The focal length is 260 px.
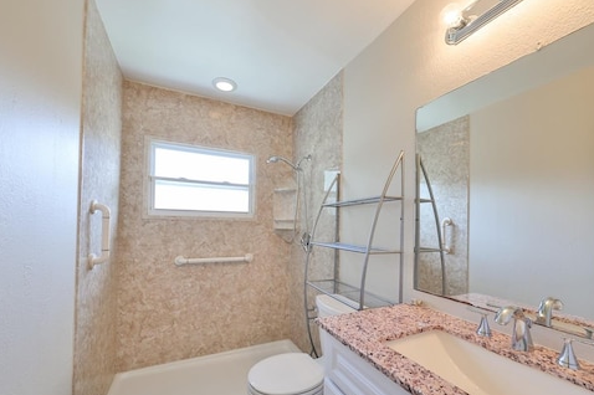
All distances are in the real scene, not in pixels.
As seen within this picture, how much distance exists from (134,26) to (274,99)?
3.43 feet

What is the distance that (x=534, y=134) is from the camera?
903mm

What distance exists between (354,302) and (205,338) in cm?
140

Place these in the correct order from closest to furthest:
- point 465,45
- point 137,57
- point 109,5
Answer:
point 465,45
point 109,5
point 137,57

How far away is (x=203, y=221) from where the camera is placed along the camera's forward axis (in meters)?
2.18

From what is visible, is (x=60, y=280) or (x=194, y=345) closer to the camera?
(x=60, y=280)

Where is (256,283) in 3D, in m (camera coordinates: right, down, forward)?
(-0.37, 0.80, 2.29)

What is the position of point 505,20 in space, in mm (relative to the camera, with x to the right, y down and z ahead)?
(737, -618, 1012)

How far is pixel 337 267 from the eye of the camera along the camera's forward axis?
1.81 metres

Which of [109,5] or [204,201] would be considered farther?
[204,201]

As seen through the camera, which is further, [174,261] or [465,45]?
[174,261]

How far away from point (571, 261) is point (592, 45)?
0.62m

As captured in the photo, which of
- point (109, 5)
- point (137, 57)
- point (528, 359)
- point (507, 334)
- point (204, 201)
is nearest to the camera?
point (528, 359)

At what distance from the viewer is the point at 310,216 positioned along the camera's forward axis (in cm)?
216

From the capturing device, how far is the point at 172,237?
206cm

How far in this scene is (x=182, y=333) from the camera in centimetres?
200

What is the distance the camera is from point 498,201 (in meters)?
0.96

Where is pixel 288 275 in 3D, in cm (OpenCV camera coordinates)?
(-8, 75, 240)

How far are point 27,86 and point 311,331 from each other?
2028mm

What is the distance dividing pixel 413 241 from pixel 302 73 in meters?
1.38

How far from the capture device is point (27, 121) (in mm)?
781

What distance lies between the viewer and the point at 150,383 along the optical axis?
5.80ft

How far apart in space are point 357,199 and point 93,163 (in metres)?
1.47
